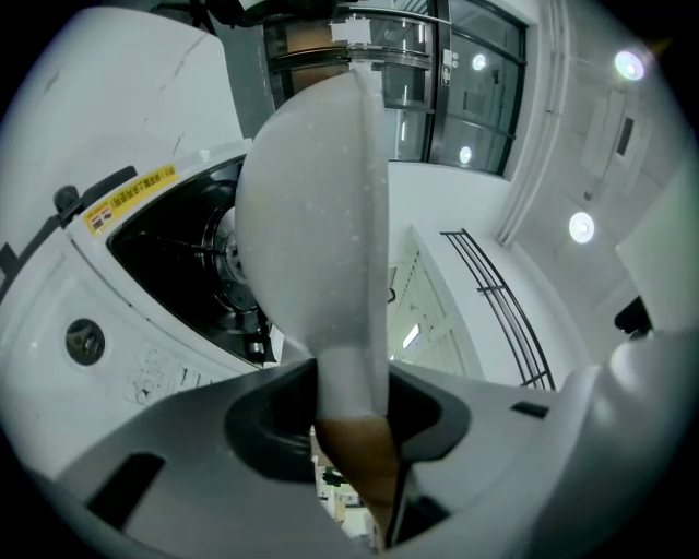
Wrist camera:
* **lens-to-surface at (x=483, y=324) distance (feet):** 5.6
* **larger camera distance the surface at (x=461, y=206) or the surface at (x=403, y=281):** surface at (x=403, y=281)
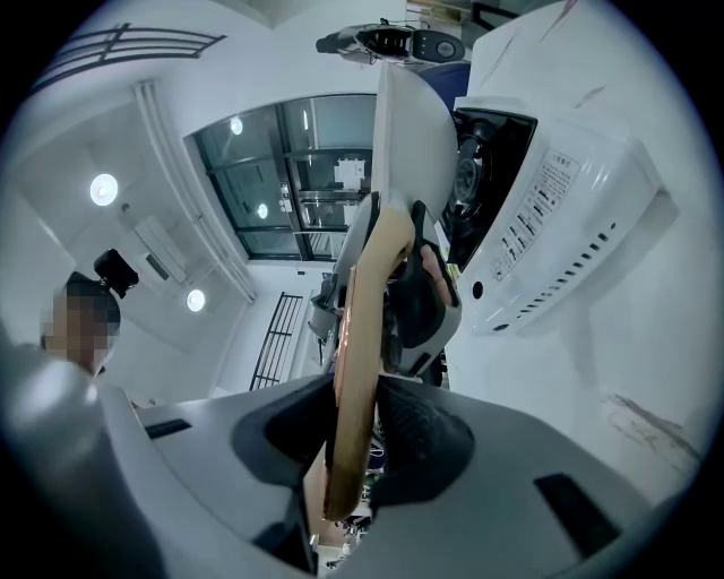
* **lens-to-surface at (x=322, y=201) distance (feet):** 10.1
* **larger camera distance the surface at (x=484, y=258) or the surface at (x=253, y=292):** surface at (x=253, y=292)
